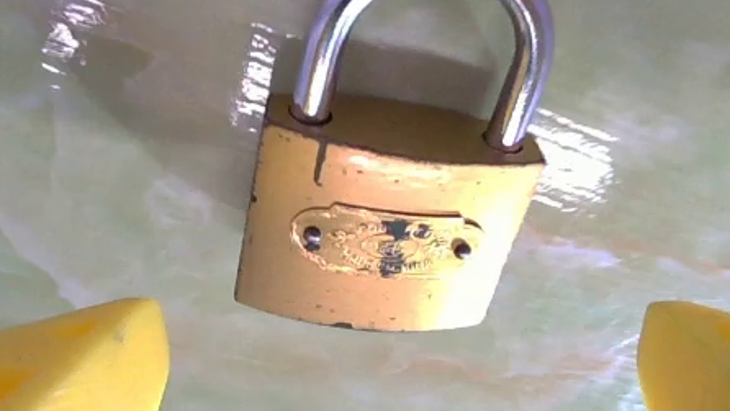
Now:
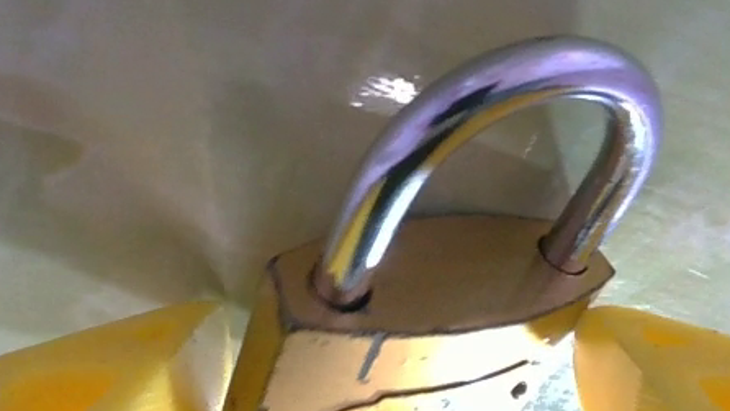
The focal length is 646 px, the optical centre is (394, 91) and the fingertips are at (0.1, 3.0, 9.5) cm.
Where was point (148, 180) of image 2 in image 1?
[196, 82]
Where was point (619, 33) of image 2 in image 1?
out of view
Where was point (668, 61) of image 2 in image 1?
out of view
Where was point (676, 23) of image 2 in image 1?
out of view
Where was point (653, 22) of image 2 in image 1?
out of view
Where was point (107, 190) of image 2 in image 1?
[168, 90]
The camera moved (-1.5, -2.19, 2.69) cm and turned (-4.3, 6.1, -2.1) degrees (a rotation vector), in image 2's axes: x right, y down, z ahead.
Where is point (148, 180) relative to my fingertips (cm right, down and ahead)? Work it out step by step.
In image 1: (196, 82)
Lens distortion: small
Corrected for the turn = (196, 82) rotated by (4.3, -6.1, 2.1) degrees = (118, 23)
Disparity in y = 23 - 180 = -157 px
Pixels from centre = 23 - 91 = -68 px
Depth = (focal length * move down - pixels from centre * move ahead) / disparity = (646 * (-2.19) - (-68) * 2.69) / (-157) = (-1414.74 - (-182.92)) / (-157) = -1231.82 / (-157) = 7.8 cm
Right of the camera = (x - centre x) * depth / focal length = (148 - 394) * 7.8 / 646 = -3.0 cm
Down from the camera = (y - centre y) * depth / focal length = (180 - 91) * 7.8 / 646 = 1.1 cm
Offset = (right, down, depth) - fingertips = (-3.0, 1.1, 7.8) - (0.1, 3.0, 9.5) = (-3.1, -1.9, -1.7) cm
Between the fingers? no
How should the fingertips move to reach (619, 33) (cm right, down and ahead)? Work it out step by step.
In image 1: out of view, so can't triangulate
Depth by eye: about 7.5 cm
Right of the camera = (x - centre x) * depth / focal length = (619 - 394) * 7.5 / 646 = 2.6 cm
Down from the camera = (y - centre y) * depth / focal length = (33 - 91) * 7.5 / 646 = -0.7 cm
Offset = (right, down, depth) - fingertips = (2.6, -0.7, 7.5) - (0.1, 3.0, 9.5) = (2.5, -3.7, -2.0) cm
Between the fingers? no
